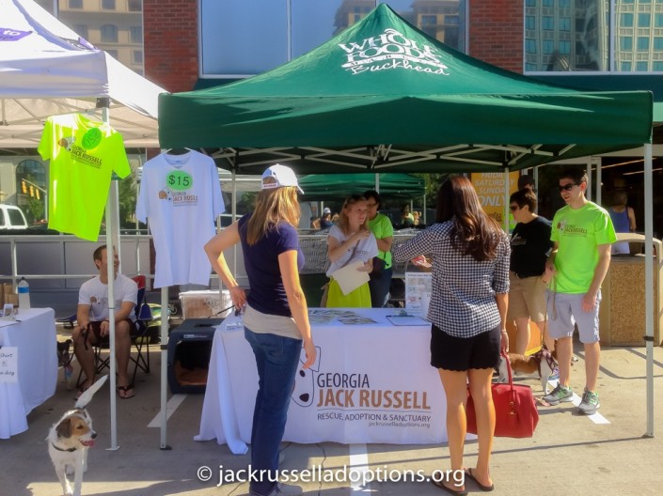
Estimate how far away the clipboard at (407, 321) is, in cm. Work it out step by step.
Endpoints: (388, 320), (426, 320)
True span ≈ 27.4 cm
Apparent span = 426 - 388 = 38 px
Focal length ≈ 630 px
Distance = focal length × true span / apparent span = 630 × 27.4 / 38 = 454.3 cm
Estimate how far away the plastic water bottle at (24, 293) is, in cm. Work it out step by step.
Endpoints: (22, 277), (24, 308)
True span ≈ 26.4 cm
Apparent span = √((24 - 22)² + (308 - 277)²) = 31 px
Distance = focal length × true span / apparent span = 630 × 26.4 / 31 = 536.5 cm
